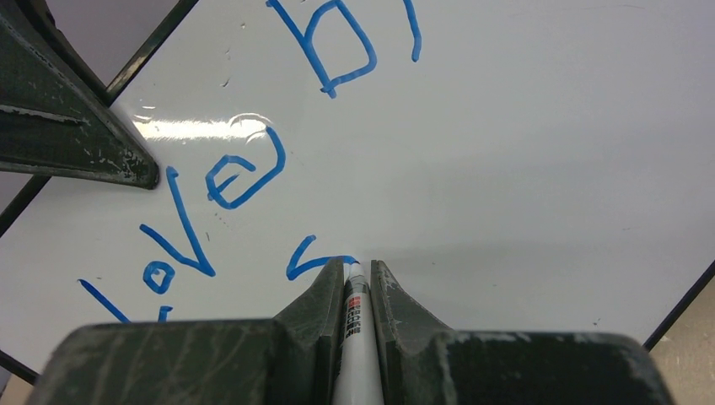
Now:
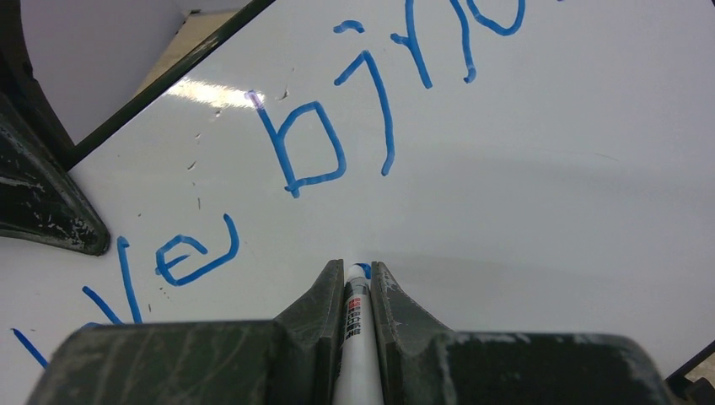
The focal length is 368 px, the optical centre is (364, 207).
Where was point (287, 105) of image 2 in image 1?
[308, 6]
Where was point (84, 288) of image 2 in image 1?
[141, 226]
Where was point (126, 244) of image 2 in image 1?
[175, 173]
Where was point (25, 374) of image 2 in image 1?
hidden
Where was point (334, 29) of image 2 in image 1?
out of view
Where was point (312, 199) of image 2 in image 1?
[347, 96]
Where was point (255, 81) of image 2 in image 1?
out of view
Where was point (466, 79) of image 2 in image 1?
out of view
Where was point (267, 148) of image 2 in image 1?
[297, 53]
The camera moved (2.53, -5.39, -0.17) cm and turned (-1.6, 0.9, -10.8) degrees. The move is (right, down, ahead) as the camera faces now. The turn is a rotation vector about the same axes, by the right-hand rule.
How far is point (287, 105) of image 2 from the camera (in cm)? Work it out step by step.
Match in image 1: (308, 6)
Lens distortion: small
Without the rotation = (308, 6) rotated by (1.6, -0.9, 10.8) degrees = (342, -16)
Parallax in y = -16 - 105 = -121 px
Pixels from centre = -16 - 207 = -223 px
Depth = (focal length × move down - pixels from centre × move ahead) / parallax = (368 × (-5.39) - (-223) × (-0.17)) / (-121) = (-1983.52 - 37.91) / (-121) = -2021.43 / (-121) = 16.7 cm
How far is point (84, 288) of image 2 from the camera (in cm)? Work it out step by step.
Match in image 1: (141, 226)
Lens distortion: small
Without the rotation = (141, 226) rotated by (1.6, -0.9, 10.8) degrees = (134, 173)
Parallax in y = 173 - 288 = -115 px
Pixels from centre = 173 - 207 = -34 px
Depth = (focal length × move down - pixels from centre × move ahead) / parallax = (368 × (-5.39) - (-34) × (-0.17)) / (-115) = (-1983.52 - 5.78) / (-115) = -1989.3 / (-115) = 17.3 cm
